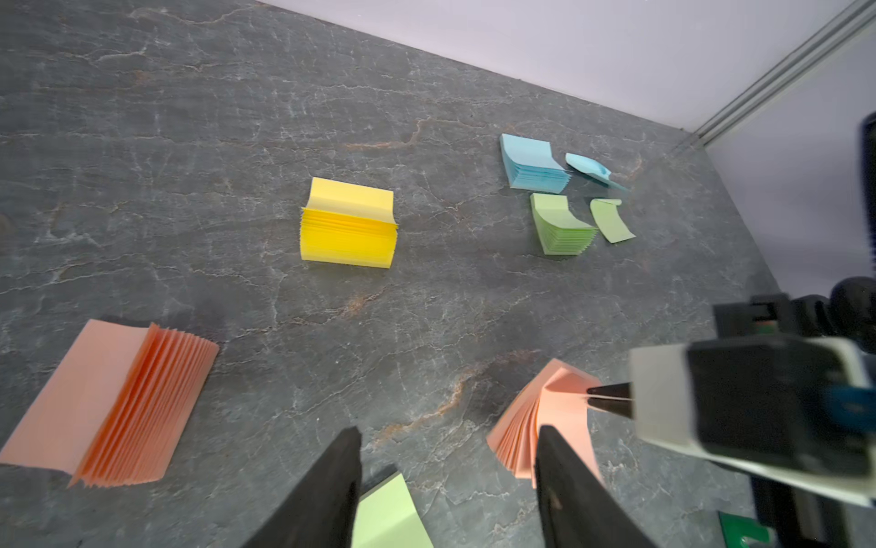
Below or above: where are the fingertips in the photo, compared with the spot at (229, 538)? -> Above.
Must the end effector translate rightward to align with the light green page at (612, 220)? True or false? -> True.
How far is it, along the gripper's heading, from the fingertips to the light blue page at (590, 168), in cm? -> 39.6
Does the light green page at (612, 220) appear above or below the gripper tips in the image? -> Above.
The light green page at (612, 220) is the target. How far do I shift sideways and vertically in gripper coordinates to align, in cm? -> right by 23.5, down by 4.7
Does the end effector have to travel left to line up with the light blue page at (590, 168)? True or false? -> False.
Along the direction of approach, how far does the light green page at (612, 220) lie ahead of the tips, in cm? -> 34.5
